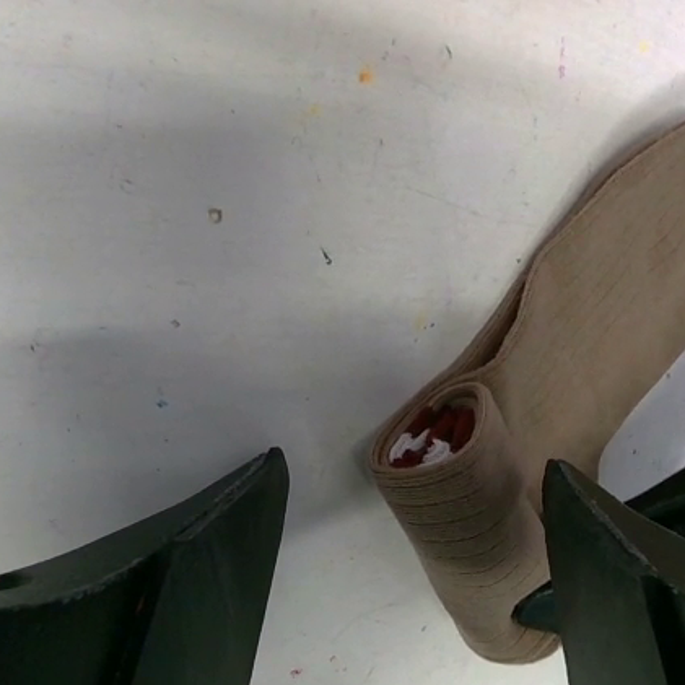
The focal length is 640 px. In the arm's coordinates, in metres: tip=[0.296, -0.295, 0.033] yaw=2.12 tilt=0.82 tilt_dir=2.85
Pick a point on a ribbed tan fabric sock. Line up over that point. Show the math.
Ribbed tan fabric sock: at (674, 236)
Spot straight below the gripper: (362, 437)
Error right in the image ≈ 0.115 m
Error up in the image ≈ 0.044 m
Image right, in the arm's axes = (cos(yaw), sin(yaw)) = (cos(2.12), sin(2.12)) = (-0.522, 0.853)
Image up, in the arm's axes = (-sin(yaw), cos(yaw)) = (-0.853, -0.522)
Move = error right · image right + error up · image up = 0.115 · (-0.522, 0.853) + 0.044 · (-0.853, -0.522) = (-0.098, 0.075) m
New position = tip + move = (0.296, -0.295) + (-0.098, 0.075) = (0.198, -0.220) m
Length of the move = √((-0.098)² + 0.075²) = 0.123 m
Lined up to begin with (within 0.02 m)? 0.123 ≥ 0.02, so no
